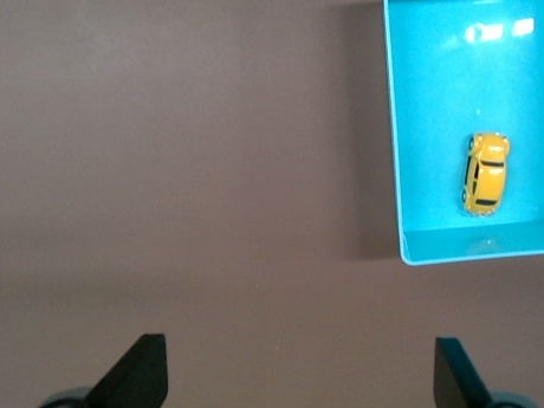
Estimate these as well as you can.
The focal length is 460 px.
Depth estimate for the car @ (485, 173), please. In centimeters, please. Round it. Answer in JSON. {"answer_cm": 57}
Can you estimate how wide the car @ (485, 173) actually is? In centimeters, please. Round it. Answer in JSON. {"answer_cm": 5}
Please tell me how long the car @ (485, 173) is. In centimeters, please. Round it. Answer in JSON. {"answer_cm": 11}
